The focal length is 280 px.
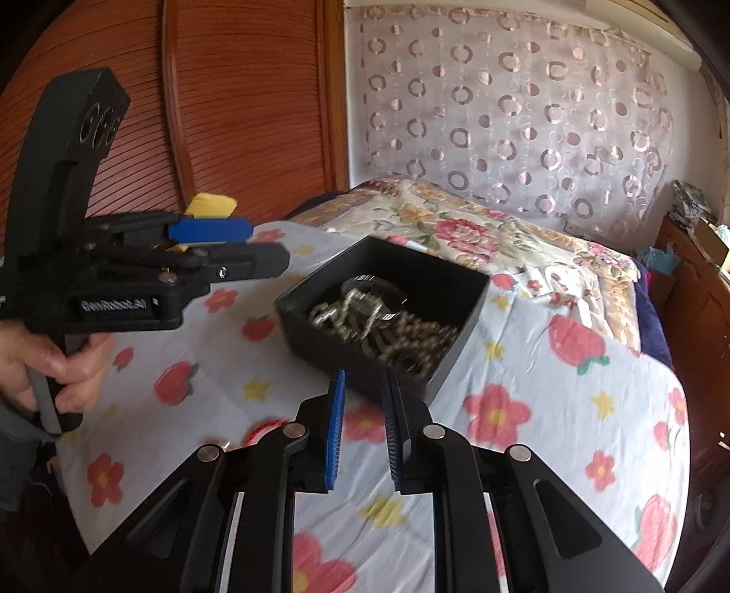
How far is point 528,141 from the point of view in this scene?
4.384 feet

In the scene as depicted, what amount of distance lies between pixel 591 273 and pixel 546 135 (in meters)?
1.109

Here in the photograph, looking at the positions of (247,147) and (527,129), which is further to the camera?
(527,129)

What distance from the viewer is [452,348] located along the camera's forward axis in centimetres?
16.7

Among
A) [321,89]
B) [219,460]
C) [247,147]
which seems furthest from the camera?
[321,89]

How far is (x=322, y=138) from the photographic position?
3.608ft

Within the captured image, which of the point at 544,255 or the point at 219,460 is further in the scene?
the point at 544,255

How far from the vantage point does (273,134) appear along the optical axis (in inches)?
34.32

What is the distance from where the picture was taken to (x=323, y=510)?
0.456 feet

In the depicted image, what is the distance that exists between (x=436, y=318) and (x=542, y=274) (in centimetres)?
73.3

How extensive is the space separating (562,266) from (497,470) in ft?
3.374

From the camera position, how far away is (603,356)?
8.19 inches

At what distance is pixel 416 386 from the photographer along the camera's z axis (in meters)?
0.149

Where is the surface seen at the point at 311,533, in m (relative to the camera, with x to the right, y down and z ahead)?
(-0.031, 0.135, 0.126)

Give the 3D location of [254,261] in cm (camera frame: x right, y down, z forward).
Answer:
(-5.1, -2.2, 12.5)

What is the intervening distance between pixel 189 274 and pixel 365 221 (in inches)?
37.15

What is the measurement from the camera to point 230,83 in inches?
24.20

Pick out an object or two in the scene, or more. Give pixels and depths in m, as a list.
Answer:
- wooden wardrobe [228,114]: 0.680 m
- black open box [461,283]: 0.233 m
